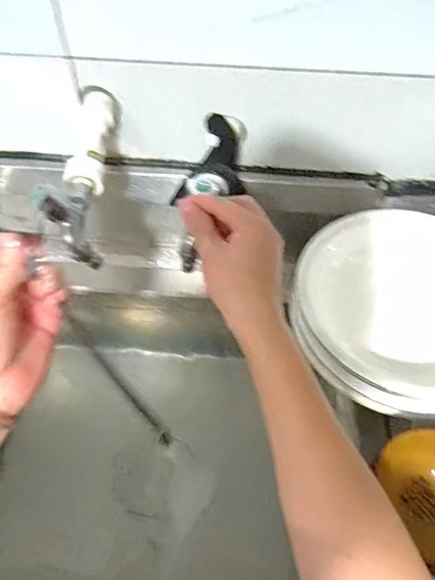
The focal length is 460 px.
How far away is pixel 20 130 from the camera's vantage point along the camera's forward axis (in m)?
1.08

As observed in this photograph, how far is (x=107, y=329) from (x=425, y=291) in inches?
17.44

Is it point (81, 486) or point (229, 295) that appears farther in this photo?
point (81, 486)

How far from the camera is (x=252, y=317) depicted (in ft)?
1.17

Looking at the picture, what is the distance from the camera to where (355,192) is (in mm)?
626

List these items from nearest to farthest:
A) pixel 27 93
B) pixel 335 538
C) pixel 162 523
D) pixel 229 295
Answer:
pixel 335 538 < pixel 229 295 < pixel 162 523 < pixel 27 93

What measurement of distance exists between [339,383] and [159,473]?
1.027 ft

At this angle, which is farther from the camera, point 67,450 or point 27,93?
point 27,93

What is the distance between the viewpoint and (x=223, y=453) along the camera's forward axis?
0.66 metres

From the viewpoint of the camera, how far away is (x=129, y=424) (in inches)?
26.55

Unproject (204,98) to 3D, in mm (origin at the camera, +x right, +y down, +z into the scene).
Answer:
(-22, -322, 777)

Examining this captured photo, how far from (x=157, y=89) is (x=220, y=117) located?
0.25 metres

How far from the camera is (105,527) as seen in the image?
62.8 cm

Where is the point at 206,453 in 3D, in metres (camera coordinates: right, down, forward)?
(-0.015, 0.234, 0.660)

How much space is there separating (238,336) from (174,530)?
0.40 m

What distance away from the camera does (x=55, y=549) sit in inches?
24.27

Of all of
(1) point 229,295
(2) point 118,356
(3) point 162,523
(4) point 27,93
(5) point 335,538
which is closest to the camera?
(5) point 335,538

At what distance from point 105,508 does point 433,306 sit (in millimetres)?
505

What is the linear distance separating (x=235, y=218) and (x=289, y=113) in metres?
0.49

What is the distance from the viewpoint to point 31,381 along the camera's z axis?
12.77 inches

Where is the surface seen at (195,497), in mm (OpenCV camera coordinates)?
(-31, 287, 641)

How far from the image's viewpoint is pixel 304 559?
0.31 metres

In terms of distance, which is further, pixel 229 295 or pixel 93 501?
pixel 93 501
